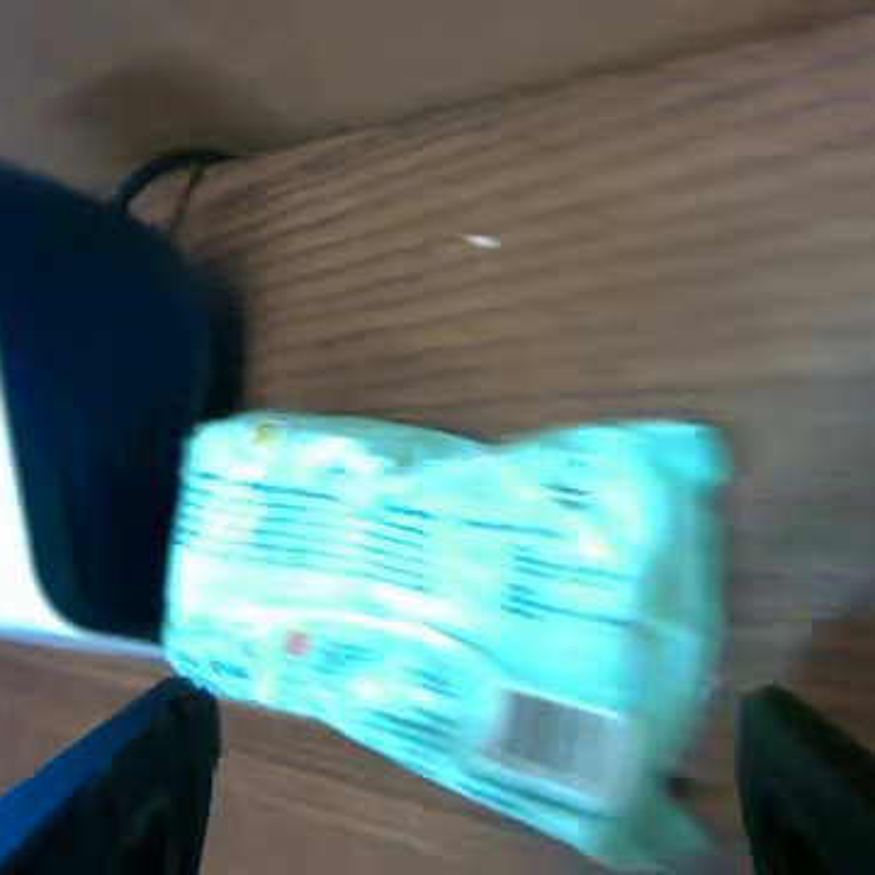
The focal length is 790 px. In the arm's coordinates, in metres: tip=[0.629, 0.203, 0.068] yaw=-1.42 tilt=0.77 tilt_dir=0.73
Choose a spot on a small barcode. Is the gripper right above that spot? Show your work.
Small barcode: pixel (562, 740)
Spot straight below the gripper: (642, 678)
Offset right in the image ≈ -0.015 m
Offset up in the image ≈ -0.011 m
Image right, in the arm's axes = (cos(yaw), sin(yaw)) = (cos(-1.42), sin(-1.42)) = (0.150, -0.989)
Image up, in the arm's axes = (-sin(yaw), cos(yaw)) = (0.989, 0.150)
Move = offset right × image right + offset up × image up = -0.015 × (0.150, -0.989) + (-0.011) × (0.989, 0.150) = (-0.013, 0.013) m
Goal = tip + move = (0.629, 0.203) + (-0.013, 0.013) = (0.616, 0.216) m
Length of the move = √((-0.013)² + 0.013²) = 0.018 m
Lined up (within 0.02 m)? 0.018 < 0.02, so yes
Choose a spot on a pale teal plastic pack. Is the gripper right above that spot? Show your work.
Pale teal plastic pack: pixel (443, 594)
Spot straight below the gripper: (642, 678)
Offset right in the image ≈ -0.037 m
Offset up in the image ≈ 0.016 m
Image right, in the arm's axes = (cos(yaw), sin(yaw)) = (cos(-1.42), sin(-1.42)) = (0.150, -0.989)
Image up, in the arm's axes = (-sin(yaw), cos(yaw)) = (0.989, 0.150)
Move = offset right × image right + offset up × image up = -0.037 × (0.150, -0.989) + 0.016 × (0.989, 0.150) = (0.010, 0.039) m
Goal = tip + move = (0.629, 0.203) + (0.010, 0.039) = (0.639, 0.242) m
Length of the move = √(0.010² + 0.039²) = 0.040 m
Lined up (within 0.02 m)? 0.040 ≥ 0.02, so no
